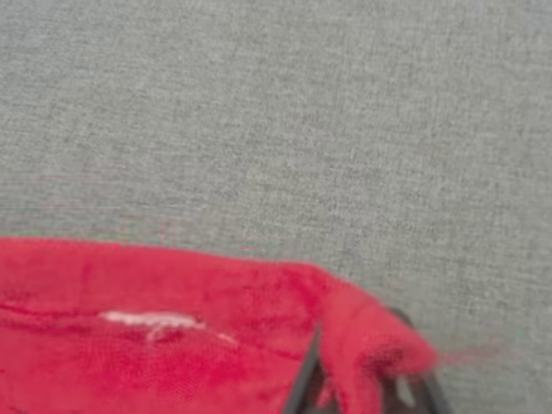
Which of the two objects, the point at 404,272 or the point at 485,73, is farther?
the point at 485,73

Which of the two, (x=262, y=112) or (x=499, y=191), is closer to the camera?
(x=499, y=191)

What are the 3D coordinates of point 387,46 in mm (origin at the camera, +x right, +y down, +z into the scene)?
(39, -55, 219)

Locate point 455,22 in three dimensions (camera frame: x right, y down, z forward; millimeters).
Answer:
(63, -65, 222)

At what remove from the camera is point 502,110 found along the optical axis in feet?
0.640

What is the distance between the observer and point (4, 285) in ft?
0.569

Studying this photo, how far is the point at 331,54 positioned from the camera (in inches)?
8.70

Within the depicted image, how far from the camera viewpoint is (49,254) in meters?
0.173

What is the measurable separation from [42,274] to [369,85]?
11.6 cm

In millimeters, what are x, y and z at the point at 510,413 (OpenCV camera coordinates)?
(58, 51, 143)

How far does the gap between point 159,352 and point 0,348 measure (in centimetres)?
4.6

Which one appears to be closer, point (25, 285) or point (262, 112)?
point (25, 285)

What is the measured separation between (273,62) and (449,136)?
0.068m

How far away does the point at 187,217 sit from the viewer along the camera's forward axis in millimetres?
191

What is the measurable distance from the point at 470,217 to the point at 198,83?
104mm

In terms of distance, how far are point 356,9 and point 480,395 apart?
0.486 ft

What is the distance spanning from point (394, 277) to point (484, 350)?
0.032 metres

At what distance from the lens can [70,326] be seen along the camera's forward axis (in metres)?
0.173

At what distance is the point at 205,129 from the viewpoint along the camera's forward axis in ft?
0.688

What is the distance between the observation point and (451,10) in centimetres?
22.6

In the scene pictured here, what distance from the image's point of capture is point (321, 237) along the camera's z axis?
0.179 m
